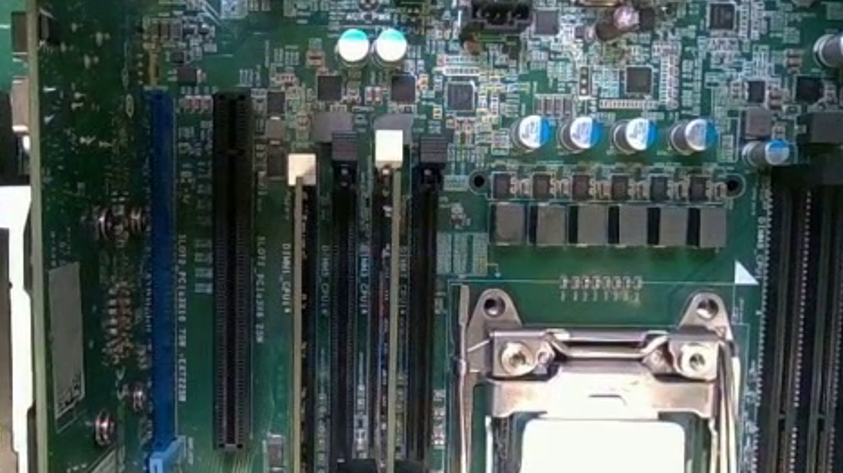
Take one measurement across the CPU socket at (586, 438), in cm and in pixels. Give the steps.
Physical size ≈ 7.3 cm
Endpoints: (459, 438), (737, 440)
Size in pixels = √((737 − 459)² + (440 − 438)²) = 278 px
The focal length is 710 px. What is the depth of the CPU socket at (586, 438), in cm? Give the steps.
Distance = focal length × physical size ÷ size in pixels = 710 × 7.3 ÷ 278 = 18.6 cm
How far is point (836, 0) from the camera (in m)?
0.181
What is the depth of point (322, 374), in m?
0.184
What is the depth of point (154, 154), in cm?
18.3
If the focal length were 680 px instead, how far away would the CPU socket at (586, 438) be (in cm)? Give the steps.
Distance = focal length × physical size ÷ size in pixels = 680 × 7.3 ÷ 278 = 17.9 cm
